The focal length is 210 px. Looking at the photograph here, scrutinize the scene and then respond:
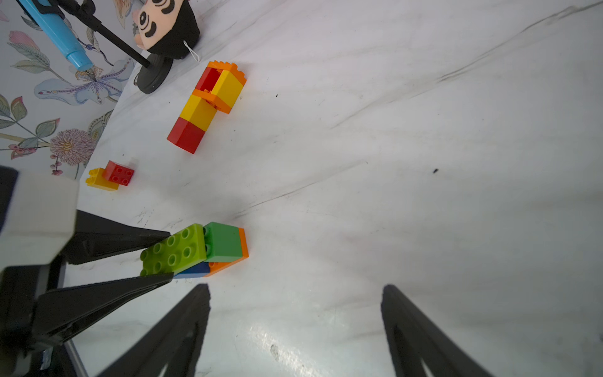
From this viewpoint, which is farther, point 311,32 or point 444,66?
point 311,32

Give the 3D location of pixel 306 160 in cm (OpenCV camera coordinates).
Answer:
(1.4, -2.1, 23.3)

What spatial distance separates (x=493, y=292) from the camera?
137mm

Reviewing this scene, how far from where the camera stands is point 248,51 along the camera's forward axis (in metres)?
0.35

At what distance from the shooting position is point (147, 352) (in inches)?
2.50

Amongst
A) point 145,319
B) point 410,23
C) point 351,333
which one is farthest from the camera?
point 145,319

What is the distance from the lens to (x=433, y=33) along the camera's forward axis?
0.21 meters

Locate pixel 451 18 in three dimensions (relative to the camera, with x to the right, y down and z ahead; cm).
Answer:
(15.2, -14.5, 20.2)

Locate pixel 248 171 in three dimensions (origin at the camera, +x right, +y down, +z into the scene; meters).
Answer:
(-0.058, -0.011, 0.269)

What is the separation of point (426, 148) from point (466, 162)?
0.03 metres

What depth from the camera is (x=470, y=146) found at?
0.17 meters

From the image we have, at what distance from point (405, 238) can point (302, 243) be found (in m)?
0.09

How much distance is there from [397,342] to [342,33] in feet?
0.96

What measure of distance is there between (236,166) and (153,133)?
258 millimetres

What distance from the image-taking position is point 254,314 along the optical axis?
209mm

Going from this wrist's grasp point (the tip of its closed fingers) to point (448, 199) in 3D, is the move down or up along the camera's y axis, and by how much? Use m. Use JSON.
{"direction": "up", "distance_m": 0.037}

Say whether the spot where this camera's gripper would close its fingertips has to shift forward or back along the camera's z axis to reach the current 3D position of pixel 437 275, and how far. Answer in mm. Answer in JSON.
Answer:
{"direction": "forward", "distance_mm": 57}

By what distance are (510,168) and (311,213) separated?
15.5 centimetres

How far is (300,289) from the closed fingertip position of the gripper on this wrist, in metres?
0.11

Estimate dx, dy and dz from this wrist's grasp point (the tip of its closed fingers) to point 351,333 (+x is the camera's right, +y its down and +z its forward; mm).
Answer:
(45, 62, 71)

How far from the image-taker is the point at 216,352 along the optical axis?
216 millimetres

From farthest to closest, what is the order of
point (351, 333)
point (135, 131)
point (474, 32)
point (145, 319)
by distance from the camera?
point (135, 131) > point (145, 319) > point (474, 32) > point (351, 333)

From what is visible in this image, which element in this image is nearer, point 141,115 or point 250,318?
point 250,318

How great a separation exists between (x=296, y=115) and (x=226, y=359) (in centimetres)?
25.6

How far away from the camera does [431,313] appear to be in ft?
0.48

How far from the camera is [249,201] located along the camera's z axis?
25.5 centimetres

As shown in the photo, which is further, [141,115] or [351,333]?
[141,115]
